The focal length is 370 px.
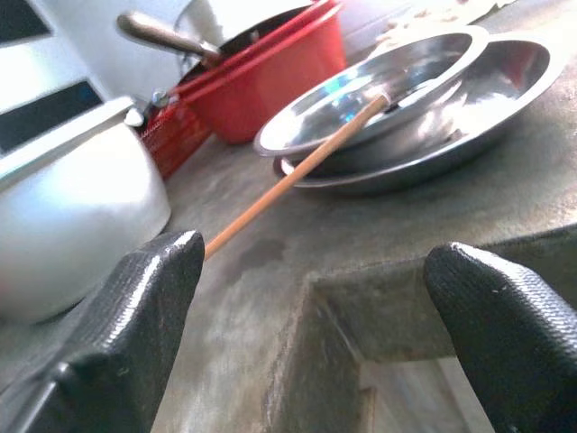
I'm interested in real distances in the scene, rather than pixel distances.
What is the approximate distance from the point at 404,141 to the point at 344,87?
13.0 cm

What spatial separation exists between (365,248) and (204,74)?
332 millimetres

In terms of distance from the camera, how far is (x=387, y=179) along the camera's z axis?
0.188 metres

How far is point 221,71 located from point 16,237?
0.864ft

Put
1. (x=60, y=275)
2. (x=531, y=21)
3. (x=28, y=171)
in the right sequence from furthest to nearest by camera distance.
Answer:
(x=531, y=21)
(x=60, y=275)
(x=28, y=171)

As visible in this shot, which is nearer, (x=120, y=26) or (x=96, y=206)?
(x=120, y=26)

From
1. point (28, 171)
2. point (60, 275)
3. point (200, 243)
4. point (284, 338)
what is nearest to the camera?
point (200, 243)

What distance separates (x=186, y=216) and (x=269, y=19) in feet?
0.796

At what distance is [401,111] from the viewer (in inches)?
6.73

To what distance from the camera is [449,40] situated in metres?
0.238

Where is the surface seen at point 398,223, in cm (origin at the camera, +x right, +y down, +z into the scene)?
(5.6, 0.4, 19.0)

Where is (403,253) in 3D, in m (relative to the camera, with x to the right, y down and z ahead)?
(0.053, 0.017, 0.169)

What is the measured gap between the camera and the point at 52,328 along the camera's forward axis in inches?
12.16

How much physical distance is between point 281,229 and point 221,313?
72 millimetres

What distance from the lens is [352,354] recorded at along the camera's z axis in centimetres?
21.2

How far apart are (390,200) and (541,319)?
0.493ft

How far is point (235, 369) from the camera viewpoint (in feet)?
0.534

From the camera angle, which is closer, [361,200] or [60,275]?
[361,200]

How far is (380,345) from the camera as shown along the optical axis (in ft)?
0.673

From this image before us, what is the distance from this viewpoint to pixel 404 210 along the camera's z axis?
19.6cm

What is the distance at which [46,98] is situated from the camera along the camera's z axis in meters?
0.706

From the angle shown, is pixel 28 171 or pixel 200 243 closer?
pixel 200 243

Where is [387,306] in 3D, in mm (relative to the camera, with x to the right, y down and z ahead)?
(49, 45, 183)
